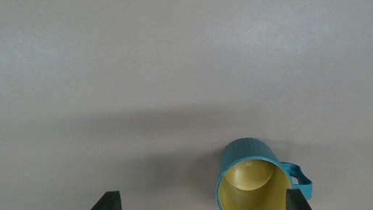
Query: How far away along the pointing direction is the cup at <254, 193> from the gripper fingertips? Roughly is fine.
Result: roughly 20cm
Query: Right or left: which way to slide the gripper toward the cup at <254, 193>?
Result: right
